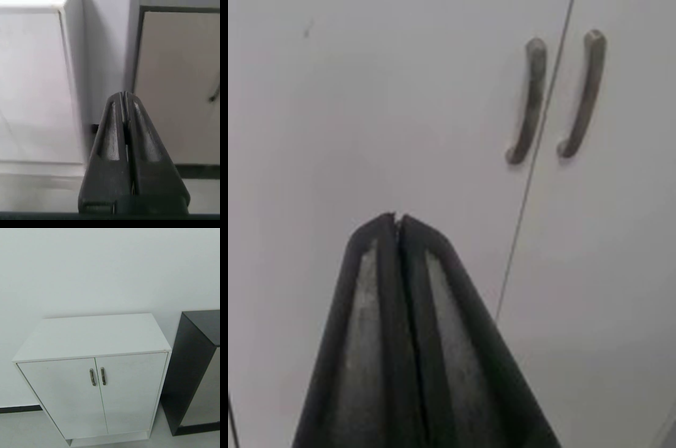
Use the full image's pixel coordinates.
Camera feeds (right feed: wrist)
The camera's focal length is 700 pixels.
The real-world distance between the point at [444, 34] and the white cabinet located at [514, 154] is approximately 10.2cm.
The real-world distance between the point at [271, 218] and the point at [320, 197] is approximately 3.6cm.
The real-world distance between the point at [559, 397] and the point at [314, 116] is approximately 43.5cm.
The real-world distance between the point at [309, 7] and the point at [519, 90] is approximately 14.5cm.
The point at [309, 7] lies at roughly 37.6cm from the camera.
Relative to the camera, the white cabinet located at [514, 154] sits at a depth of 48.2cm.
The point at [314, 116] has a depth from the camera of 41.9cm.
